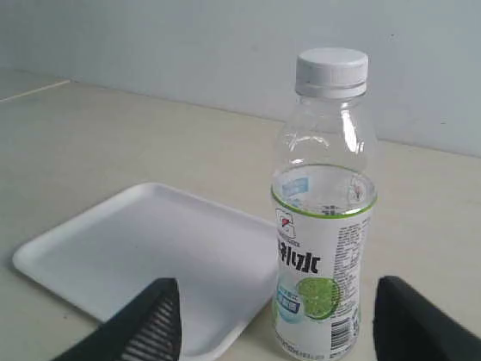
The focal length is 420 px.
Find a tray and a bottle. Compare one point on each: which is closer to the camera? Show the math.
Tray: pixel (129, 250), depth ≈ 44.7 cm
Bottle: pixel (322, 232), depth ≈ 26.6 cm
Depths: 26.6 < 44.7
Answer: bottle
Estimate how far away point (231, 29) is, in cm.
69.8
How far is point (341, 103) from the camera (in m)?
0.238
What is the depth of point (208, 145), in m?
0.661
